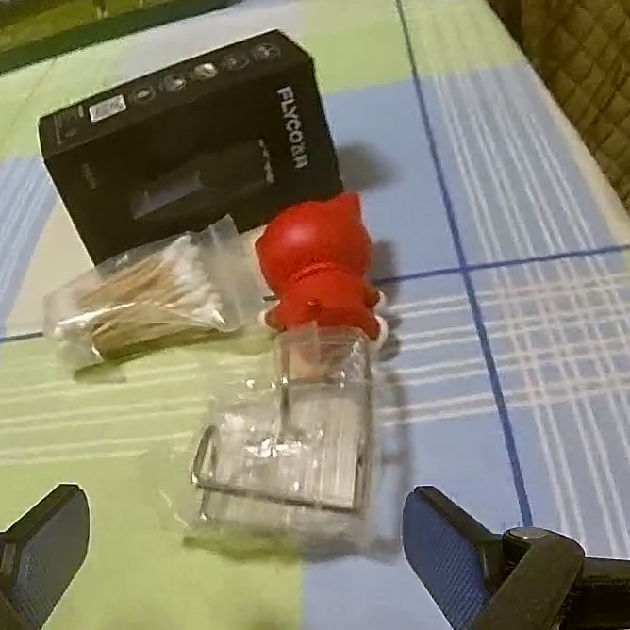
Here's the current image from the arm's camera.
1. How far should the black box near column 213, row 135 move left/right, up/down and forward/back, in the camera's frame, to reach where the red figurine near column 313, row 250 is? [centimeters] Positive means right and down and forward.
[4.1, 5.6, -3.2]
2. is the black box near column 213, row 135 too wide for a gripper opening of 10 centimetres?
No.
